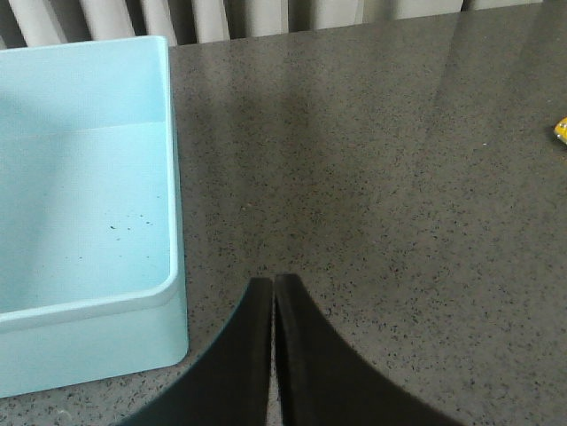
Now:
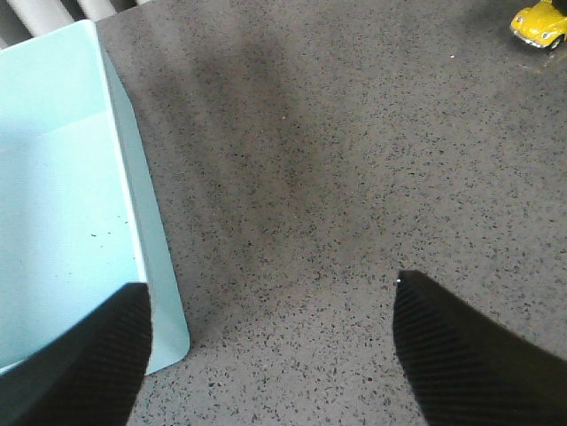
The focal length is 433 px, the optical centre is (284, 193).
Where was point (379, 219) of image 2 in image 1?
[398, 272]
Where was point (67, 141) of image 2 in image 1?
[107, 140]
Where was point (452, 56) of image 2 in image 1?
[484, 143]
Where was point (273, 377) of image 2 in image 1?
hidden
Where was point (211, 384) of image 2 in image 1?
hidden
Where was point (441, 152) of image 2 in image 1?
[465, 223]
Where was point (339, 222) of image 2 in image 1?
[358, 266]
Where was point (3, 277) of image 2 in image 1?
[12, 248]
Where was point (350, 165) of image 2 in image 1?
[375, 217]
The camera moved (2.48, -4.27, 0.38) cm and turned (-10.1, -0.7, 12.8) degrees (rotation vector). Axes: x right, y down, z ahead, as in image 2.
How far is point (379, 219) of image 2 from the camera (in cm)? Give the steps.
Same point in image 1: (398, 272)
Lens distortion: small
Corrected for the turn = (398, 272) rotated by (10.1, 0.7, -12.8) degrees = (408, 168)
Parallax in y = 168 - 219 = -51 px
Pixels from centre = 168 - 193 = -25 px
Depth = (focal length × move down - pixels from centre × move ahead) / parallax = (433 × (-4.27) - (-25) × 0.38) / (-51) = (-1848.91 - (-9.5)) / (-51) = -1839.41 / (-51) = 36.1 cm
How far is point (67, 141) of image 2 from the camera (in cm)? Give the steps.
Same point in image 1: (107, 140)
Lens distortion: small
Corrected for the turn = (107, 140) rotated by (10.1, 0.7, -12.8) degrees = (92, 103)
Parallax in y = 103 - 141 = -38 px
Pixels from centre = 103 - 193 = -90 px
Depth = (focal length × move down - pixels from centre × move ahead) / parallax = (433 × (-4.27) - (-90) × 0.38) / (-38) = (-1848.91 - (-34.2)) / (-38) = -1814.71 / (-38) = 47.8 cm
